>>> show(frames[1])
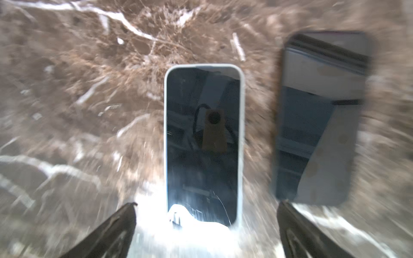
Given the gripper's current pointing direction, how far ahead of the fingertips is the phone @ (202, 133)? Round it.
0.07m
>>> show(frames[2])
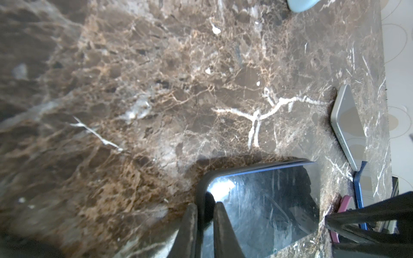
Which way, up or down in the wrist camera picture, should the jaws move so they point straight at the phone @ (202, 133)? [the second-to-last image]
up
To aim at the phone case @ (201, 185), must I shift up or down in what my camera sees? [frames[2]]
up
